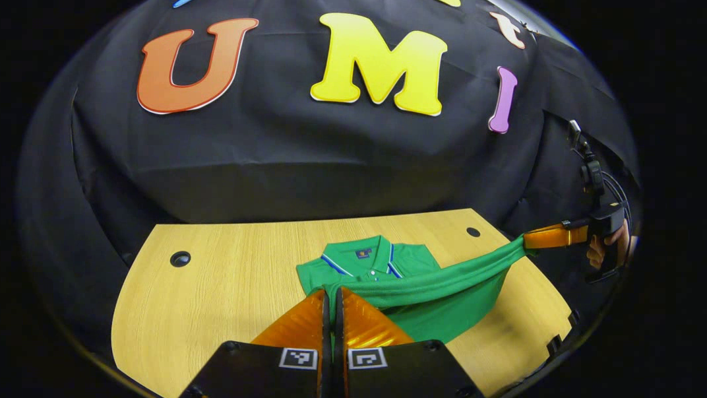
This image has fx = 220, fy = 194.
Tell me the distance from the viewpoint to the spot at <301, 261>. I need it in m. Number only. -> 0.410
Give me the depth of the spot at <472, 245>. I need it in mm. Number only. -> 534
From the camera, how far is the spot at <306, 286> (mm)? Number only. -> 348
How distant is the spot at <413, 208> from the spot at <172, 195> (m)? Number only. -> 0.687
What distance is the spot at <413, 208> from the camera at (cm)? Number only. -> 64.7
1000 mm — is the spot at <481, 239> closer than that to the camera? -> Yep
